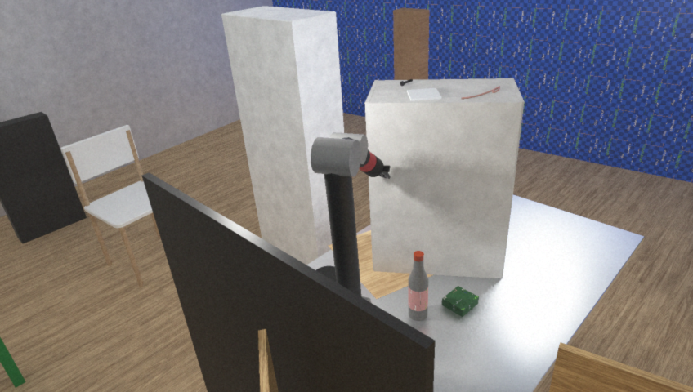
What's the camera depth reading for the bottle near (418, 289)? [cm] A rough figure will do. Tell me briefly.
140cm.
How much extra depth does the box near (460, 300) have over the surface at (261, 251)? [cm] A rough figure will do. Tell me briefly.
The gap is 60cm.
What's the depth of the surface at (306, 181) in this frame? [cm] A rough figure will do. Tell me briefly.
Maybe 265cm.
